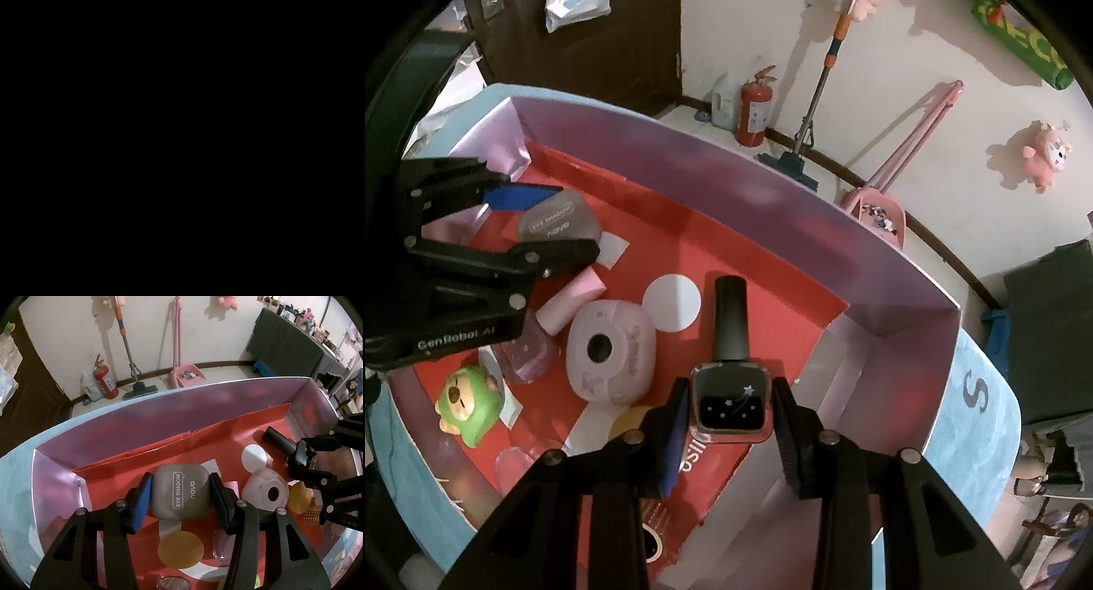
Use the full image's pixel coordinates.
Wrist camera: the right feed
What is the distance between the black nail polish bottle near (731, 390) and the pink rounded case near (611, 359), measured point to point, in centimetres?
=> 5.4 centimetres
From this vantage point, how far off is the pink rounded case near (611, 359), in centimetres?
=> 11.4 centimetres
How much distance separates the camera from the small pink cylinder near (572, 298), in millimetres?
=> 129 millimetres
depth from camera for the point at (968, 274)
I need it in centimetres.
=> 97.9 centimetres
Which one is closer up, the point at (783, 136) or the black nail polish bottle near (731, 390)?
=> the black nail polish bottle near (731, 390)
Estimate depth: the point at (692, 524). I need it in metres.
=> 0.116 metres
